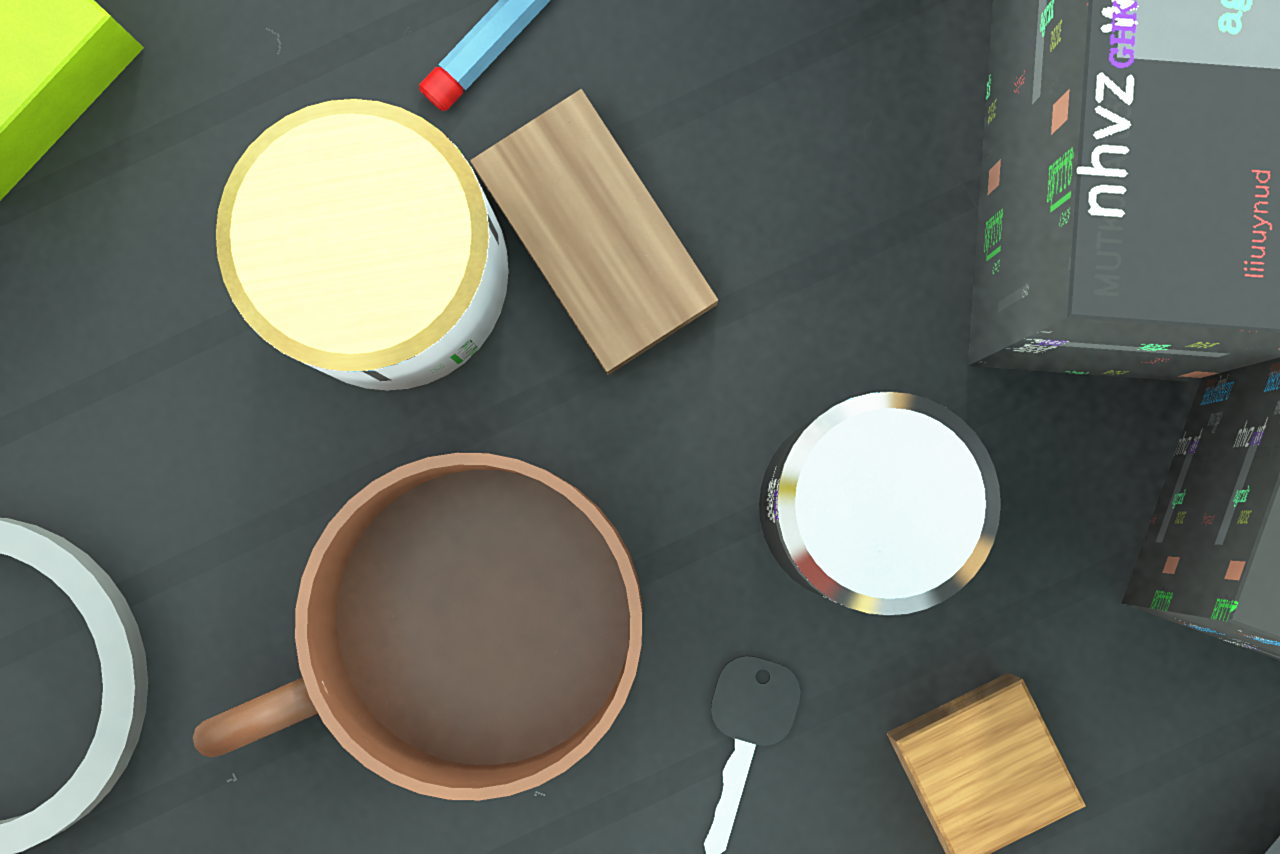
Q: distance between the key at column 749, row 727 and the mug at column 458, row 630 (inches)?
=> 3.3 in.
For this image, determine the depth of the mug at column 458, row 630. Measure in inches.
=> 35.9 in.
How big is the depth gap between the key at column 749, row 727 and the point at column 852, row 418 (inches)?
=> 5.0 in.
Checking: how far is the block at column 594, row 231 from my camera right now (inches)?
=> 35.3 in.
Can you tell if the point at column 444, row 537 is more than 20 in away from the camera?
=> Yep.
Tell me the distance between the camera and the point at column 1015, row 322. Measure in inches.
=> 31.5 in.
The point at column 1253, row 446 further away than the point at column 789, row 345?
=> Nope.
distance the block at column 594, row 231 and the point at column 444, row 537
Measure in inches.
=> 3.7 in.
